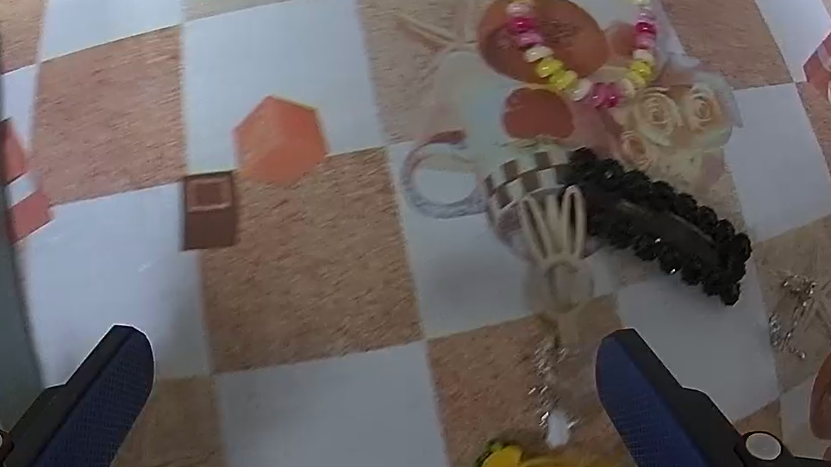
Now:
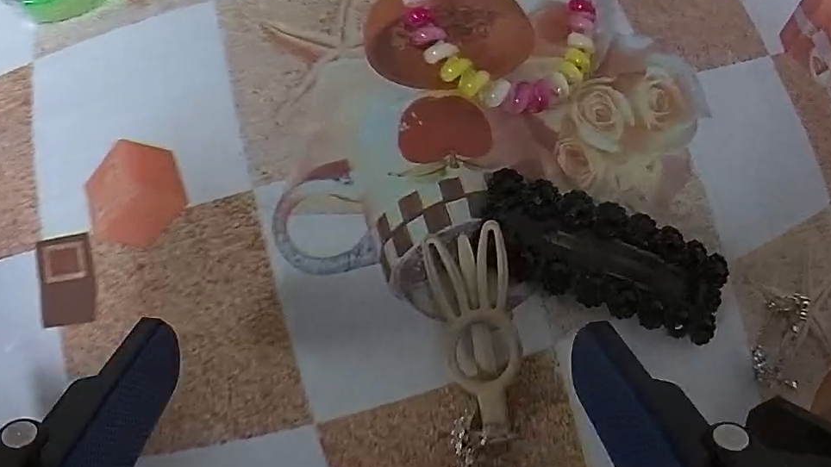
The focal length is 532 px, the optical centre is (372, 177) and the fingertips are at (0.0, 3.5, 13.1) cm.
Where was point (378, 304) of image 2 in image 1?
[483, 244]
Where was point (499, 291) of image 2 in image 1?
[577, 242]
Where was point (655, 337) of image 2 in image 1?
[693, 293]
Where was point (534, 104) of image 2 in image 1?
[607, 101]
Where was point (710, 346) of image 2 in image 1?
[735, 308]
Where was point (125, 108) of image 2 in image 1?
[272, 71]
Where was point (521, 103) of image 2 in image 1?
[597, 100]
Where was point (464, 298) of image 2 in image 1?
[549, 245]
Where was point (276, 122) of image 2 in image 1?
[405, 95]
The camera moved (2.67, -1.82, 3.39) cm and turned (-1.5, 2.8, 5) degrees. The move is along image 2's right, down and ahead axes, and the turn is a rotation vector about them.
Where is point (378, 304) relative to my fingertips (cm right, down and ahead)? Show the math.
Match in image 1: (483, 244)
Lens distortion: small
With the camera's turn undone = (483, 244) rotated by (1.5, -2.8, -5) degrees = (461, 221)
Disparity in x = 461 − 378 = 83 px
Pixels from centre = 461 − 372 = 89 px
Depth = (focal length × move right − pixels from centre × move ahead) / disparity = (532 × 2.67 − 89 × 3.39) / 83 = (1420.44 − 301.71) / 83 = 1118.73 / 83 = 13.5 cm
Right of the camera = (x − centre x) × depth / focal length = (378 − 372) × 13.5 / 532 = 0.2 cm
Down from the camera = (y − centre y) × depth / focal length = (304 − 177) × 13.5 / 532 = 3.2 cm
From the fingertips = (right, down, depth) − fingertips = (0.2, 3.2, 13.5) − (0.0, 3.5, 13.1) = (0.2, -0.3, 0.4) cm
Between the fingers? yes
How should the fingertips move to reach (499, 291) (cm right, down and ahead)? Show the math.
Match in image 1: (577, 242)
Lens distortion: small
With the camera's turn undone = (577, 242) rotated by (1.5, -2.8, -5) degrees = (551, 210)
Disparity in y = 210 − 291 = -81 px
Pixels from centre = 210 − 177 = 33 px
Depth = (focal length × move down − pixels from centre × move ahead) / disparity = (532 × (-1.82) − 33 × 3.39) / (-81) = (-968.24 − 111.87) / (-81) = -1080.11 / (-81) = 13.3 cm
Right of the camera ≈ 3.3 cm
Down from the camera ≈ 3.0 cm
From the fingertips = (right, down, depth) − fingertips = (3.3, 3.0, 13.3) − (0.0, 3.5, 13.1) = (3.3, -0.5, 0.2) cm
Between the fingers? maybe
